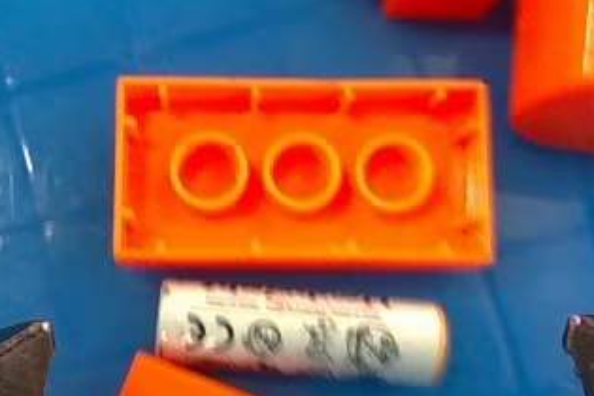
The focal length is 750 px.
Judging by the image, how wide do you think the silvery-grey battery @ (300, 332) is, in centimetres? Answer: around 1.3 cm
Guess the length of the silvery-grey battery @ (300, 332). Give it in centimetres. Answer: around 4.8 cm
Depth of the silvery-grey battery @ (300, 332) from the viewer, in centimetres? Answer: around 12.1 cm
